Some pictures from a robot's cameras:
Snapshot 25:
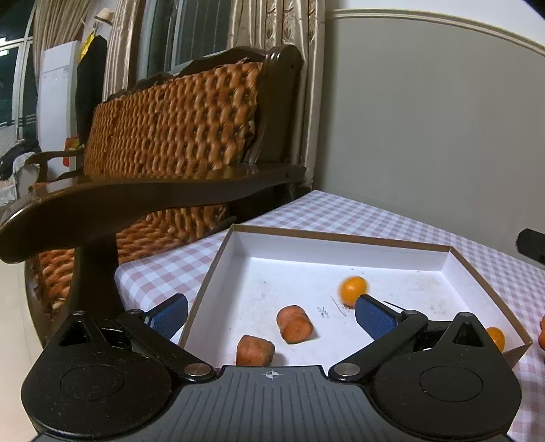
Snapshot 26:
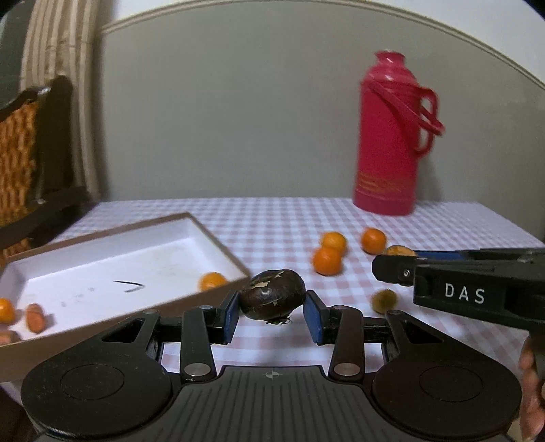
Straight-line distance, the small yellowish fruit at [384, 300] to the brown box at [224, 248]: 18.6 centimeters.
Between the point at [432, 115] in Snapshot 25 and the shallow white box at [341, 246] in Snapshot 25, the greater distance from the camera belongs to the point at [432, 115] in Snapshot 25.
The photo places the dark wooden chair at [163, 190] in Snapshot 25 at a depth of 33.8 centimeters.
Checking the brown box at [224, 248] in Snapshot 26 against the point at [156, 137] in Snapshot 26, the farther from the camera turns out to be the point at [156, 137] in Snapshot 26.
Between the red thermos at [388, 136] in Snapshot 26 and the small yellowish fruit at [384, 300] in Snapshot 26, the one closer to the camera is the small yellowish fruit.
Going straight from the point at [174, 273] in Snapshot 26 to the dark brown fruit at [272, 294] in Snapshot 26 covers 21.2 centimeters.
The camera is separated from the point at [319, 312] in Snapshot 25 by 25.2 centimeters.
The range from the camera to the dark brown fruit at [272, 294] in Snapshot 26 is 13.8 centimeters.
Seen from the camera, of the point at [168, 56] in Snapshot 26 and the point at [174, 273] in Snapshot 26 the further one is the point at [168, 56] in Snapshot 26.
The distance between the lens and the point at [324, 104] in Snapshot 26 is 55.5 centimeters.
